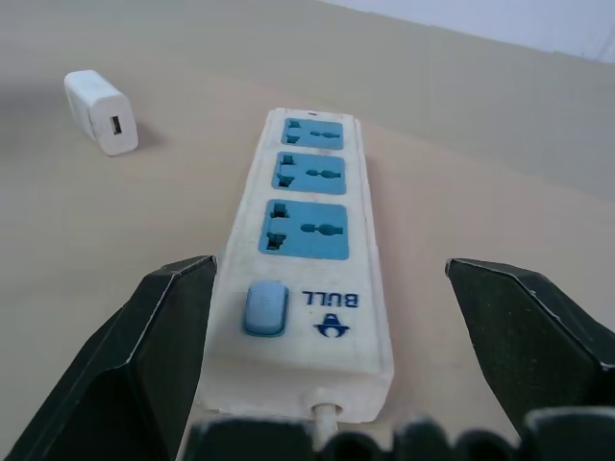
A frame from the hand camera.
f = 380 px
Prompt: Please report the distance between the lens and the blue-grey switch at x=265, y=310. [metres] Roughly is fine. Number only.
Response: 0.11

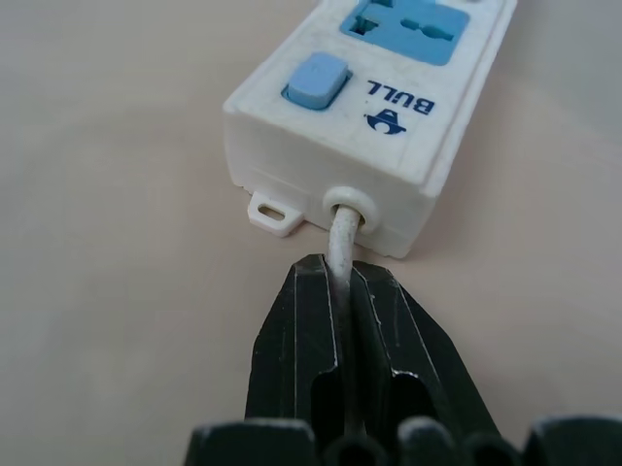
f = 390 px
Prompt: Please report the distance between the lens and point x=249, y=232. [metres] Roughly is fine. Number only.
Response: 0.13

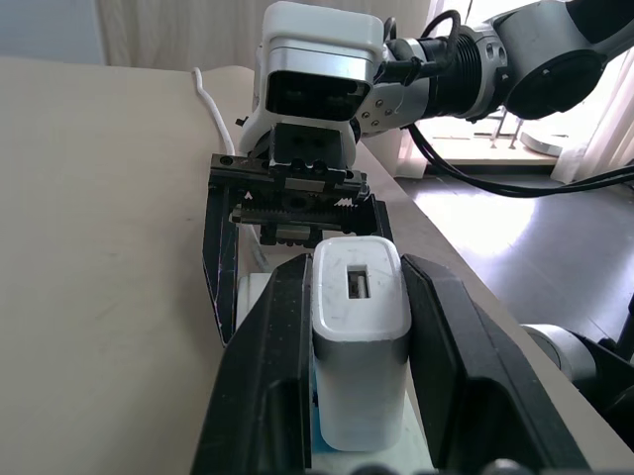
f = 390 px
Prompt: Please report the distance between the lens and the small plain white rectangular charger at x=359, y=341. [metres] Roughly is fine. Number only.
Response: 0.08

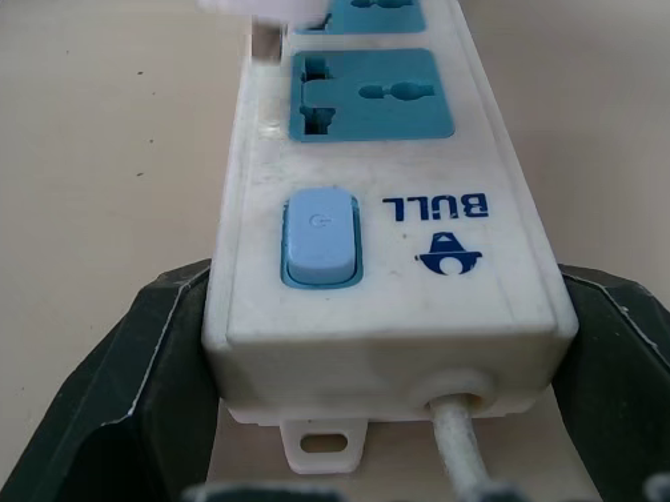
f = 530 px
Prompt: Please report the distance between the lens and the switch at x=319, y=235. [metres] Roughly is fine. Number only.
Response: 0.08

